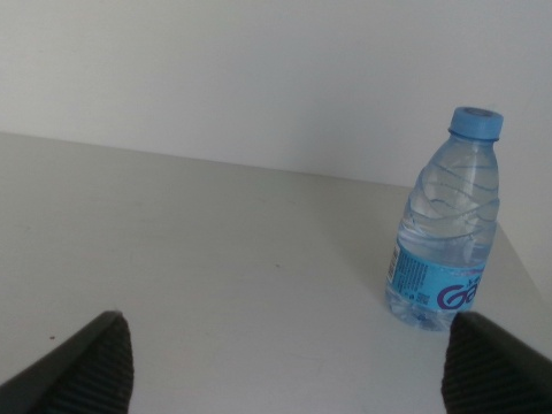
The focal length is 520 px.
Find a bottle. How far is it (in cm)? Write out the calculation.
Location: (446, 229)
Edge pixels: (416, 325), (485, 110)
Span in the image = √((485 − 416)² + (325 − 110)²) = 226 px
Real span ≈ 16.0 cm
Distance from the camera = focal length × real span / span in the image = 520 × 16.0 / 226 = 36.8 cm
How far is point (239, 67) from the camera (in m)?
0.596
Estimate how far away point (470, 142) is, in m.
0.335
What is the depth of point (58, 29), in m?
0.599
